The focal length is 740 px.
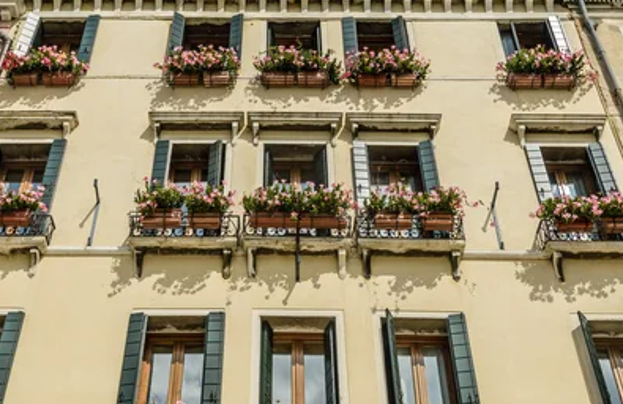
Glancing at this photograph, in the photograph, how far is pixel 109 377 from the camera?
10.7 metres

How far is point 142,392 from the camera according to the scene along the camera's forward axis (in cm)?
1090

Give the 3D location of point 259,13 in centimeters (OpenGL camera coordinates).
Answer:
(-121, 438, -1700)

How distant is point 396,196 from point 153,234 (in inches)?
160

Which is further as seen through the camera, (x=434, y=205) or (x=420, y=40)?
(x=420, y=40)

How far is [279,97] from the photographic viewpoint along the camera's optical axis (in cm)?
1502

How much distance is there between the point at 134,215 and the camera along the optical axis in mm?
12402

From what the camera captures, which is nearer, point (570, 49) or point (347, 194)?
point (347, 194)

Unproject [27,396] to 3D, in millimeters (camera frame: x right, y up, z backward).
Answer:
(-4070, -2791, -10537)

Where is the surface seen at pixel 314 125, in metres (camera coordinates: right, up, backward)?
(0.06, 1.47, -14.11)

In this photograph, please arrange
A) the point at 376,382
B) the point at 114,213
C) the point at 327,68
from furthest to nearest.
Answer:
the point at 327,68 > the point at 114,213 > the point at 376,382

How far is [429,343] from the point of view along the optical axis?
1169 cm

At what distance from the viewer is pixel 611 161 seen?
1388 cm

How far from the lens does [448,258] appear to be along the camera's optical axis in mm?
12218

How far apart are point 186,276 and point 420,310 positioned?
12.3ft

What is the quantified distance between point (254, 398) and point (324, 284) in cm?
221

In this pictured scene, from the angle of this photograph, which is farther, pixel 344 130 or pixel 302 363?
pixel 344 130

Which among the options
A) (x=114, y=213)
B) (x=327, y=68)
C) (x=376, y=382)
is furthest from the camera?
(x=327, y=68)

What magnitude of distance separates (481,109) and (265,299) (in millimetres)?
6163

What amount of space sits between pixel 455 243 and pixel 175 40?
7.91 meters

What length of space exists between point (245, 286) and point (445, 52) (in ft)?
24.6

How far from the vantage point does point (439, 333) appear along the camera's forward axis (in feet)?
38.2

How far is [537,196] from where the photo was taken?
43.3ft
